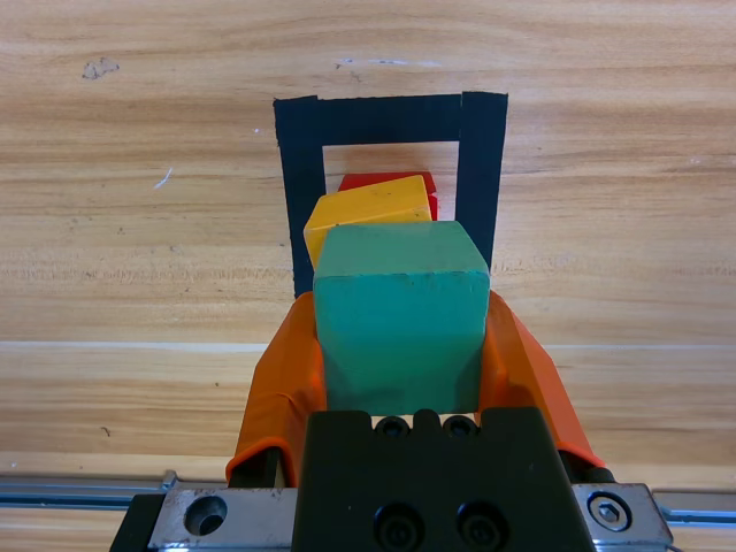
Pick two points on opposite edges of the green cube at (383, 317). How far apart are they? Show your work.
True size ≈ 4.2 cm
Edge pixels: (316, 319), (487, 316)
Size in pixels = √((487 − 316)² + (319 − 316)²) = 171 px
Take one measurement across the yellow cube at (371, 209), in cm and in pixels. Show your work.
True size ≈ 4.8 cm
Edge pixels: (305, 237), (426, 187)
Size in pixels = √((426 − 305)² + (237 − 187)²) = 131 px
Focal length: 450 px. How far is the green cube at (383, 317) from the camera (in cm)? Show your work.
Distance = focal length × true size ÷ size in pixels = 450 × 4.2 ÷ 171 = 11.1 cm
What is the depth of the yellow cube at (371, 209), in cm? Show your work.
Distance = focal length × true size ÷ size in pixels = 450 × 4.8 ÷ 131 = 16.5 cm
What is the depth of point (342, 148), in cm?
20.8
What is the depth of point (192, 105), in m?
0.203
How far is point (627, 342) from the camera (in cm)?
24.6
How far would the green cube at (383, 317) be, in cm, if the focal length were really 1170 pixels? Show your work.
Distance = focal length × true size ÷ size in pixels = 1170 × 4.2 ÷ 171 = 28.7 cm
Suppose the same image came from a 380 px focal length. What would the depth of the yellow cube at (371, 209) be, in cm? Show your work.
Distance = focal length × true size ÷ size in pixels = 380 × 4.8 ÷ 131 = 13.9 cm
